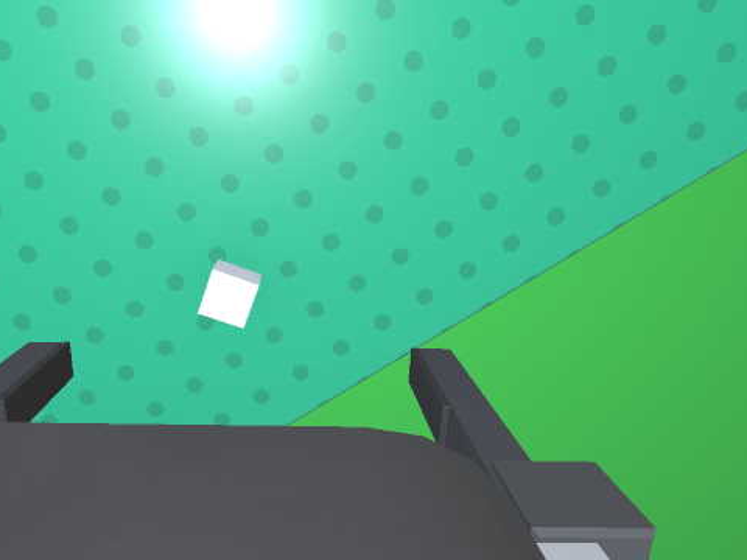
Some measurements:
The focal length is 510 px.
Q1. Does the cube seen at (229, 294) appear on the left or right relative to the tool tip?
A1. The answer is left.

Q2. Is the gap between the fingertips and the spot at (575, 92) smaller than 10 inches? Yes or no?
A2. yes

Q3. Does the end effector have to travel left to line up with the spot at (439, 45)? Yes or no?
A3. no

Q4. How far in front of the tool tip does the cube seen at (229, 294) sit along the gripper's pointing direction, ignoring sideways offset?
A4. Approx. 8.6 centimetres.

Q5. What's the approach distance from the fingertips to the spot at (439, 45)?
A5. 11.2 centimetres ahead.

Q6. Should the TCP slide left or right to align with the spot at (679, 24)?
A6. Right, no doubt.

